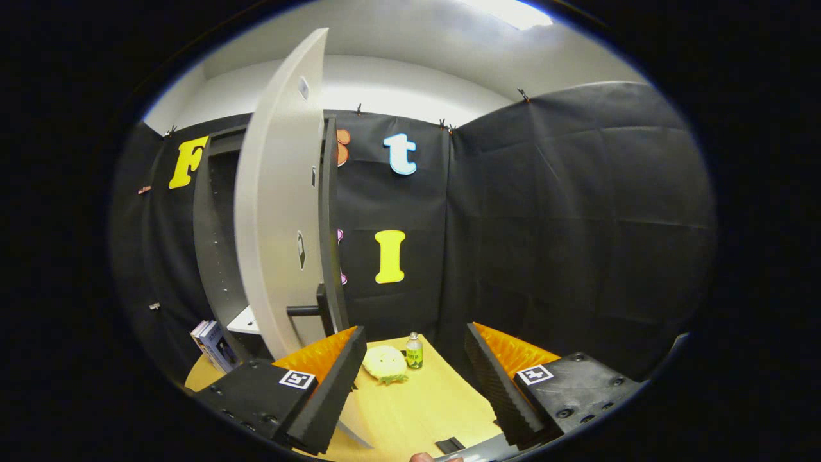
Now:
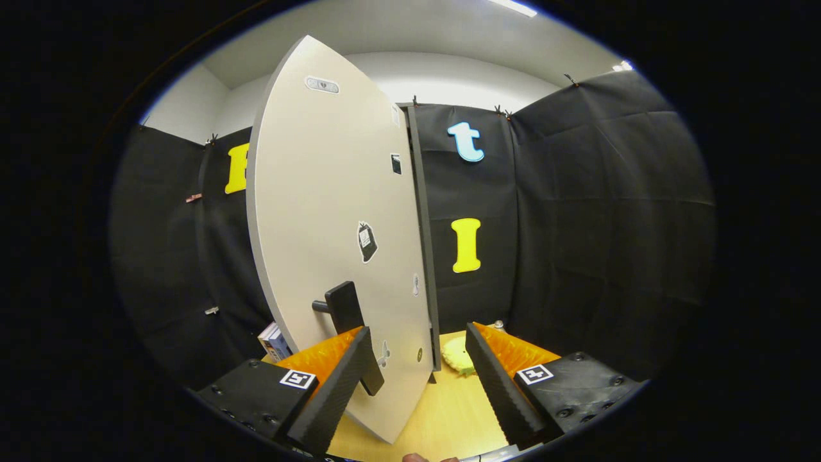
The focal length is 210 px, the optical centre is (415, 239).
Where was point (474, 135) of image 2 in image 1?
[411, 147]
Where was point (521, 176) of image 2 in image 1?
[452, 191]
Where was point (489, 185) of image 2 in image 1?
[417, 198]
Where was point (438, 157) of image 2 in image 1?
[368, 168]
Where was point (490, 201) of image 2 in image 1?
[418, 214]
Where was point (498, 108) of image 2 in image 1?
[442, 121]
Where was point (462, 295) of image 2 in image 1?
[383, 306]
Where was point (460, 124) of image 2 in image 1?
[398, 136]
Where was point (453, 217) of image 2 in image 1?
[377, 228]
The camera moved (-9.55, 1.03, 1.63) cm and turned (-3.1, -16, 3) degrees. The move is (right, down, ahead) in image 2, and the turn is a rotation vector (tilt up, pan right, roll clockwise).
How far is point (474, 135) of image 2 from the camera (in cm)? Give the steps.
Same point in image 1: (411, 147)
Lens distortion: too large to triangulate
Depth: about 103.0 cm
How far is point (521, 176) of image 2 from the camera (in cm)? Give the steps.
Same point in image 1: (452, 191)
Lens distortion: too large to triangulate
Depth: about 107.3 cm
